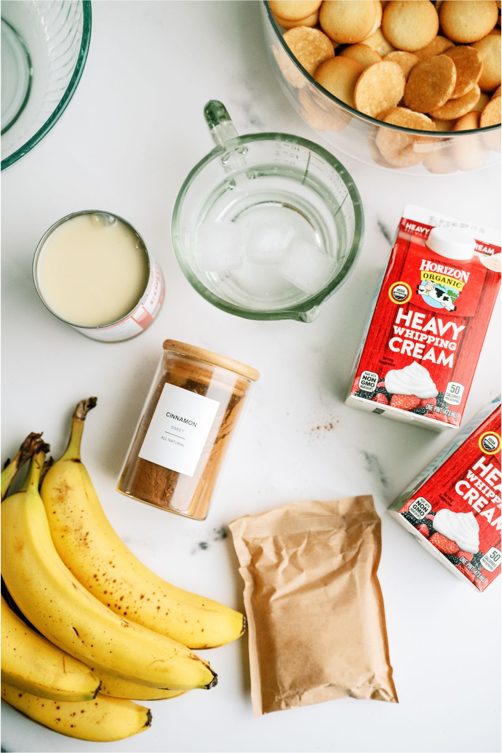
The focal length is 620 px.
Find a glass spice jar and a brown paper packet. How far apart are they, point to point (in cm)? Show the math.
Glass spice jar: pixel (186, 430), depth: about 39.7 cm
Brown paper packet: pixel (314, 603), depth: about 43.1 cm
Gap in the image plane: about 14.9 cm
Depth gap = 43.1 - 39.7 = 3.4 cm
Total distance = sqrt(gap in the image plane^2 + depth gap^2) = sqrt(14.9^2 + 3.4^2) = 15.3 cm
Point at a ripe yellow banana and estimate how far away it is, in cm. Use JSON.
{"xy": [119, 562], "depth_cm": 42.0}
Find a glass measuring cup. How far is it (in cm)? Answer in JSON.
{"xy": [264, 204], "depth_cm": 45.9}
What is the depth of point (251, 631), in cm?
43.8
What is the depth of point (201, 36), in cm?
45.4
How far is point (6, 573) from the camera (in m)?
0.396
